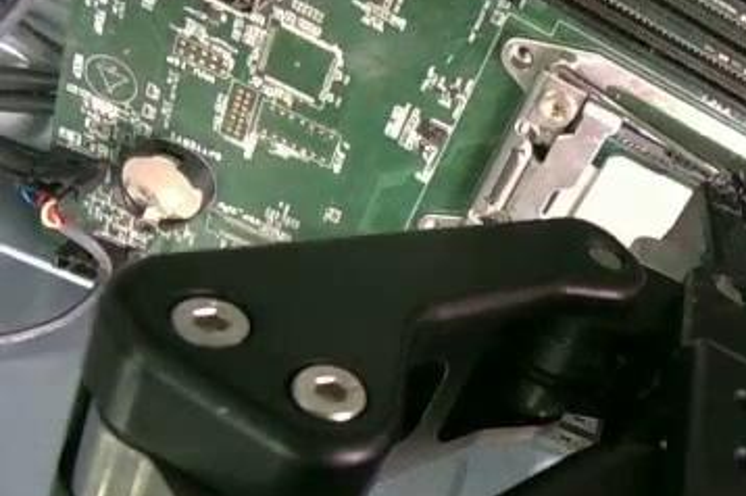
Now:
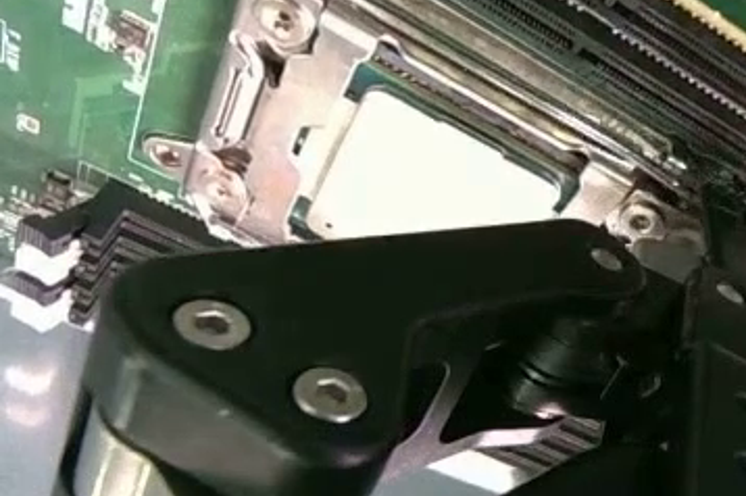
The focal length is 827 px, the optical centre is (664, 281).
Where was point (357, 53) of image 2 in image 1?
[606, 129]
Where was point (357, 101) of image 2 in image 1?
[599, 167]
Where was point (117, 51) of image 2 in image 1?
[419, 149]
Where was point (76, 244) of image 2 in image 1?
hidden
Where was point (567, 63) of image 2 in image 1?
out of view
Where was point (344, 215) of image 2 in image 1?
hidden
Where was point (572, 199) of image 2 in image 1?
out of view
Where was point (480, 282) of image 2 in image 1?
on the gripper
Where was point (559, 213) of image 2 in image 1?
hidden
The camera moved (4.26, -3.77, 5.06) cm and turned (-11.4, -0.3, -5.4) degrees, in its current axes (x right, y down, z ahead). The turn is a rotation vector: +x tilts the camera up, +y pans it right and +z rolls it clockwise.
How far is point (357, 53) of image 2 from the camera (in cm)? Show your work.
In image 1: (606, 129)
Lens distortion: small
Corrected for the turn = (606, 129) rotated by (11.4, 0.3, 5.4) degrees = (631, -55)
Disparity in x = 631 - 357 = 274 px
Pixels from centre = 631 - 664 = -33 px
Depth = (focal length * move right - pixels from centre * move ahead) / disparity = (827 * 4.26 - (-33) * 5.06) / 274 = (3523.02 - (-166.98)) / 274 = 3690 / 274 = 13.5 cm
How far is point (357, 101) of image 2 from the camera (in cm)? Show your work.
In image 1: (599, 167)
Lens distortion: small
Corrected for the turn = (599, 167) rotated by (11.4, 0.3, 5.4) degrees = (620, -13)
Disparity in x = 620 - 357 = 263 px
Pixels from centre = 620 - 664 = -44 px
Depth = (focal length * move right - pixels from centre * move ahead) / disparity = (827 * 4.26 - (-44) * 5.06) / 263 = (3523.02 - (-222.64)) / 263 = 3745.66 / 263 = 14.2 cm
